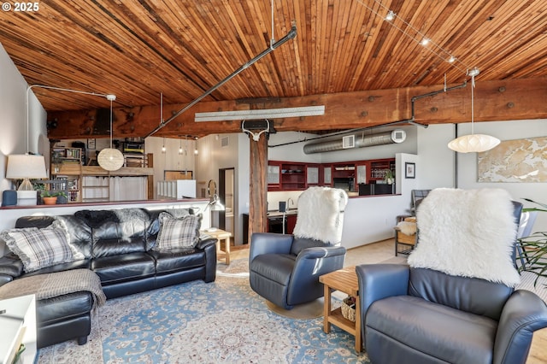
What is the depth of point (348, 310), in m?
2.408
